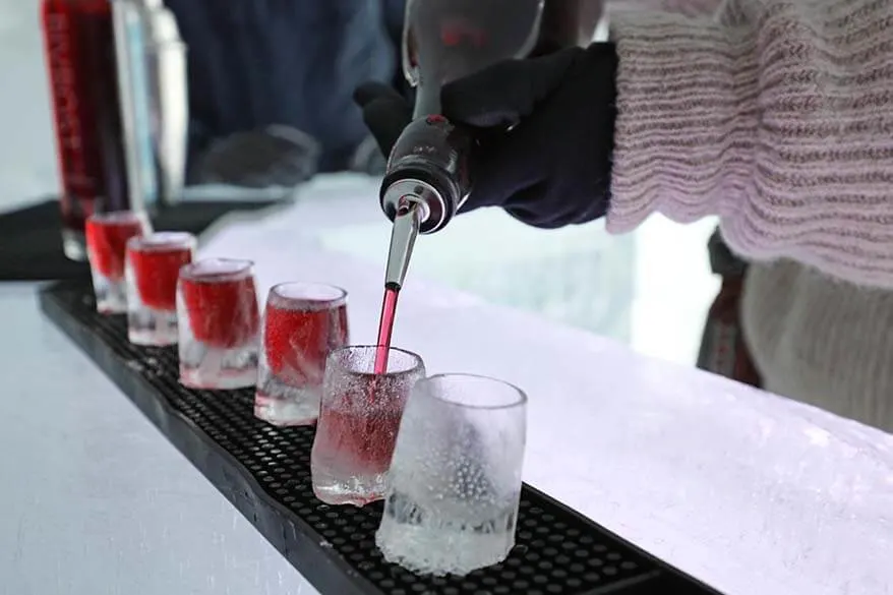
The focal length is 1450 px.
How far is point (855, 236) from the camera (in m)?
0.769
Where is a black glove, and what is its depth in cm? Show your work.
Location: (528, 131)
Edges: (357, 101), (611, 145)
Size in the image = √((611 - 357)² + (145 - 101)²) = 258 px
True size ≈ 13.8 cm
Depth = focal length × true size / size in the image = 1450 × 13.8 / 258 = 77.6 cm
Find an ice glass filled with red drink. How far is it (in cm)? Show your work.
Location: (359, 423)
Edges: (337, 502), (375, 348)
Size in the image = √((375 - 337)² + (502 - 348)²) = 159 px
True size ≈ 7.3 cm
Depth = focal length × true size / size in the image = 1450 × 7.3 / 159 = 66.6 cm
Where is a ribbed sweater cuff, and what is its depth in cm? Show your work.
Location: (680, 117)
Edges: (670, 217), (691, 17)
Size in the image = √((691 - 670)² + (217 - 17)²) = 201 px
True size ≈ 10.8 cm
Depth = focal length × true size / size in the image = 1450 × 10.8 / 201 = 77.9 cm
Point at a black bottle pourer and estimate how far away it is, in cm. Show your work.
Location: (423, 186)
Edges: (391, 284), (445, 119)
Size in the image = √((445 - 391)² + (284 - 119)²) = 174 px
True size ≈ 8.1 cm
Depth = focal length × true size / size in the image = 1450 × 8.1 / 174 = 67.5 cm
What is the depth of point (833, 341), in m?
0.944
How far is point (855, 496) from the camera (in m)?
0.712
